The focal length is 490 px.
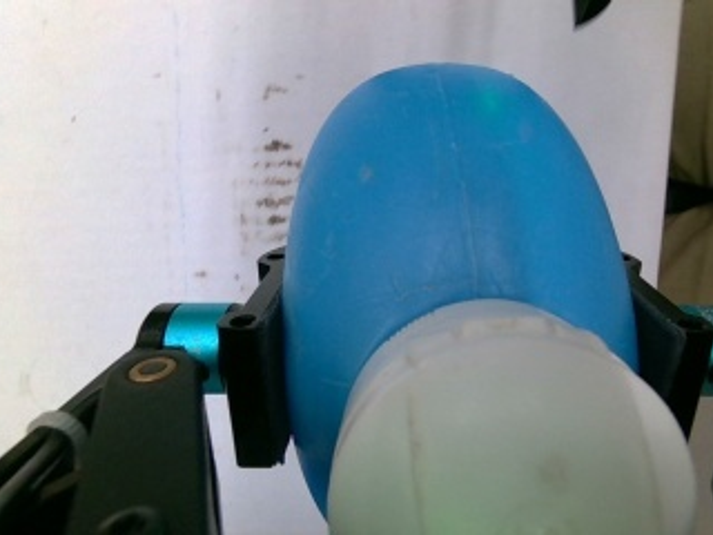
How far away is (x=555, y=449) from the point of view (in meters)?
0.052

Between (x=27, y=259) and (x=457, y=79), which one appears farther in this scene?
(x=27, y=259)

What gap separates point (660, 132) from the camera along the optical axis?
0.272 m

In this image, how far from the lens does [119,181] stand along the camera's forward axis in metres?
0.317

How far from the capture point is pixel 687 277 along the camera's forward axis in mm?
400

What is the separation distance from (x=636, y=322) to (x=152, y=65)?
311 mm

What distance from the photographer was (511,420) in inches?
2.12

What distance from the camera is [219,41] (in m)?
0.298

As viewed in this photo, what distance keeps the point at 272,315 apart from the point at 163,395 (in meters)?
0.023

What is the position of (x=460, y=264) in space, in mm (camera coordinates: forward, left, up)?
(75, -16, 1)

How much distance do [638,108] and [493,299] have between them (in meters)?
0.268

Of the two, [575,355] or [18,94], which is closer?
[575,355]

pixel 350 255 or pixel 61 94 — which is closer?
pixel 350 255

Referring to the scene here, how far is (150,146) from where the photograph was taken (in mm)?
312

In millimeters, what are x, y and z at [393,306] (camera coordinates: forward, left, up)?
(75, -6, -6)

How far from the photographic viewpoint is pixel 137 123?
1.021 feet

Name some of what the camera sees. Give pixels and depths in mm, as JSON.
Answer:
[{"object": "white cap", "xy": [509, 429], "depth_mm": 53}]
